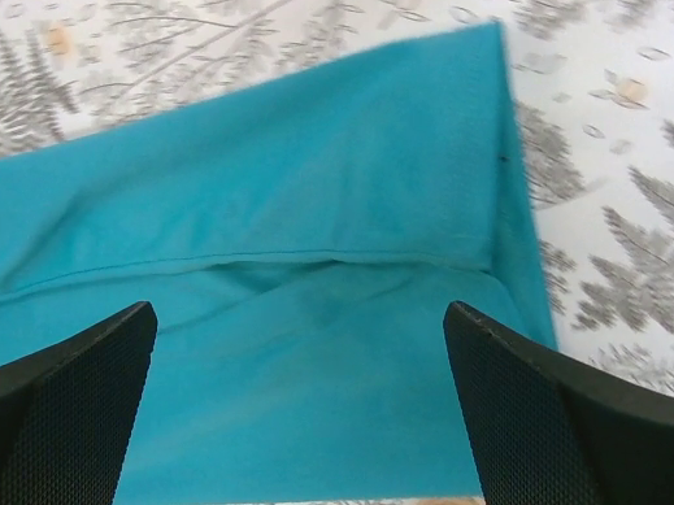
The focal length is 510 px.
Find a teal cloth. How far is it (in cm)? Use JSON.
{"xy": [300, 220], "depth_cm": 22.2}
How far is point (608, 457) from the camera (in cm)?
6.9
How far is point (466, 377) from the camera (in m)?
0.129
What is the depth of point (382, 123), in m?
0.206
